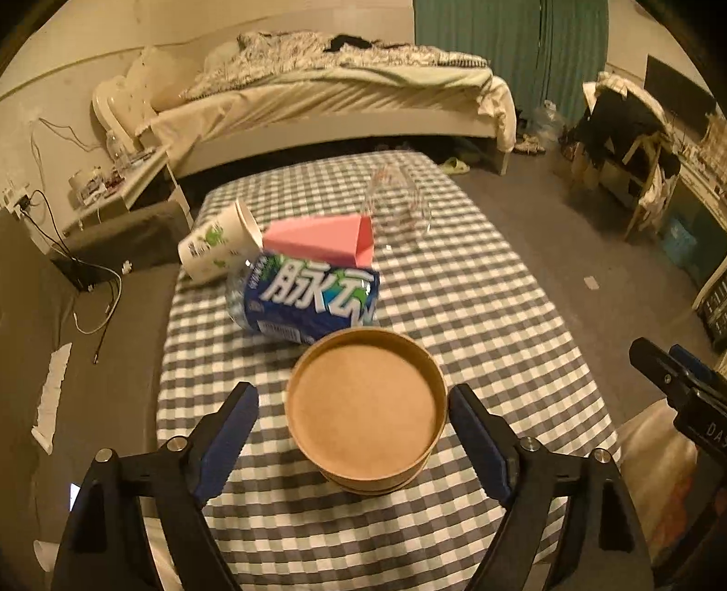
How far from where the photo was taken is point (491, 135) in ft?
4.140

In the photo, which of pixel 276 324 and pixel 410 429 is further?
pixel 276 324

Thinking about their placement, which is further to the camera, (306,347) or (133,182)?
(133,182)

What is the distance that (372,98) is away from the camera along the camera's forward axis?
1.075 metres

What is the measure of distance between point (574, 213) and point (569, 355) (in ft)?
5.221

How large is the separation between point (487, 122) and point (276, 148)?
1.088 m

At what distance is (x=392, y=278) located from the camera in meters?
0.274

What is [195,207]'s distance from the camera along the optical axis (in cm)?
127.9

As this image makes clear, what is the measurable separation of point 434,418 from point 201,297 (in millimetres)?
258

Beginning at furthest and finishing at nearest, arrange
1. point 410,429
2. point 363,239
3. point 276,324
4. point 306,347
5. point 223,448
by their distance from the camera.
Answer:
1. point 363,239
2. point 306,347
3. point 276,324
4. point 410,429
5. point 223,448

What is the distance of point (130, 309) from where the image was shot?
1.712ft

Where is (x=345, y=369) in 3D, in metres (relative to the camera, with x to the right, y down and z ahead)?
(-0.009, 0.036, 0.134)

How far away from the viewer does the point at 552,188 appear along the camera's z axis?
1.453 metres

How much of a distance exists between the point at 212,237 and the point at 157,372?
398mm

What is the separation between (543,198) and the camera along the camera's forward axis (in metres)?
1.355

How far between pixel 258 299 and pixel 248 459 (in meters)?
0.118

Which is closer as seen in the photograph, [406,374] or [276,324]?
[406,374]

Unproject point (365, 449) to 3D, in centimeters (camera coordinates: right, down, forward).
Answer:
(0.1, 6.5, 10.8)

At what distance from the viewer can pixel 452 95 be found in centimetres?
108.4

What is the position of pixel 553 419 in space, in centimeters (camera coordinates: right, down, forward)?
(15.7, 9.7, 17.7)

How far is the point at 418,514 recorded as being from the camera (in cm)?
14.4

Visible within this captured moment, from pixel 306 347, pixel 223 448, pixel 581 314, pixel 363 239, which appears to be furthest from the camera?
pixel 581 314

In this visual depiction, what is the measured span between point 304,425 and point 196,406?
14.1 centimetres
